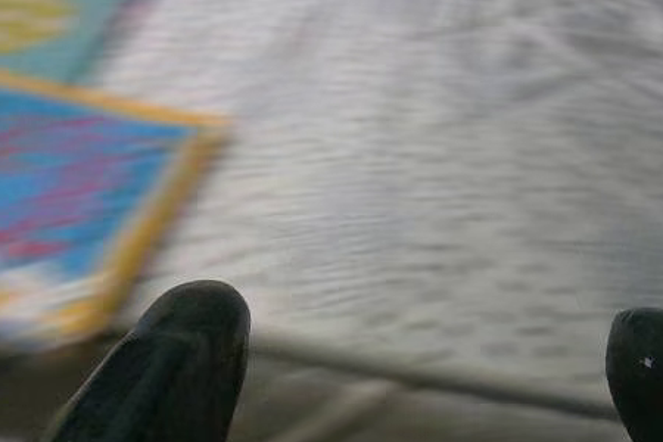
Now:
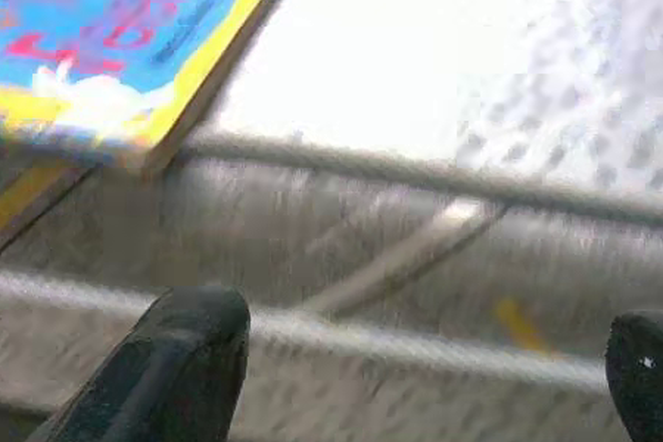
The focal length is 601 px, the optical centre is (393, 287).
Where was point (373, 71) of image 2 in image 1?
[296, 236]
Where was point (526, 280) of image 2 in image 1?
out of view
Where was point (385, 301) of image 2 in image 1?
out of view
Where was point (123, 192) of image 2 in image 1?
[48, 376]
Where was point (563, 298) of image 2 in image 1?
out of view
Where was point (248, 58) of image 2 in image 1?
[178, 224]
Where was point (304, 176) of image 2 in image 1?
hidden
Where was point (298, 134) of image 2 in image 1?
hidden
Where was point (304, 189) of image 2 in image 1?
hidden
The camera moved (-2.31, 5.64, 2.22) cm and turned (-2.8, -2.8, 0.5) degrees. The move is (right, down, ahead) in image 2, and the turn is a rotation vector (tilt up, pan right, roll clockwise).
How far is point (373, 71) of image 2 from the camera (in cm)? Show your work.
Same point in image 1: (296, 236)
Lens distortion: small
With the camera's turn undone = (296, 236) rotated by (2.8, 2.8, -0.5) degrees = (325, 207)
Parallax in y = 207 - 71 = 136 px
Pixels from centre = 207 - 287 = -80 px
Depth = (focal length · move down - pixels from centre · move ahead) / parallax = (601 · 5.64 - (-80) · 2.22) / 136 = (3389.64 - (-177.6)) / 136 = 3567.24 / 136 = 26.2 cm
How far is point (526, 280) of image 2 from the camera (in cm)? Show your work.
Same point in image 1: out of view, so can't triangulate
Depth by eye ≈ 22.1 cm
